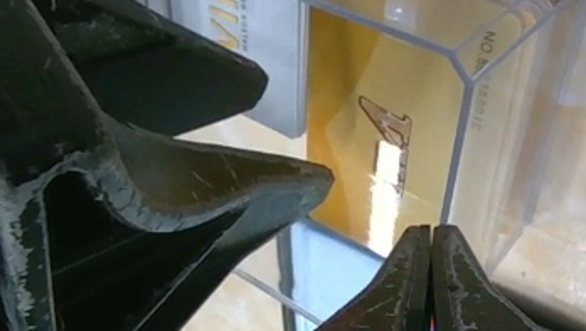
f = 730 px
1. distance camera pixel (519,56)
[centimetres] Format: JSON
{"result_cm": 16.1}
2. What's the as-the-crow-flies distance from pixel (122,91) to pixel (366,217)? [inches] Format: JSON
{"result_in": 3.0}
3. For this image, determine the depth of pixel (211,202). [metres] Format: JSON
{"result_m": 0.132}
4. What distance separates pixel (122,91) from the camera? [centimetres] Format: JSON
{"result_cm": 16.2}
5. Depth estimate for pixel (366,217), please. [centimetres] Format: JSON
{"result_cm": 20.5}
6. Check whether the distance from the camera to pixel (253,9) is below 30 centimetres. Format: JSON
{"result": true}
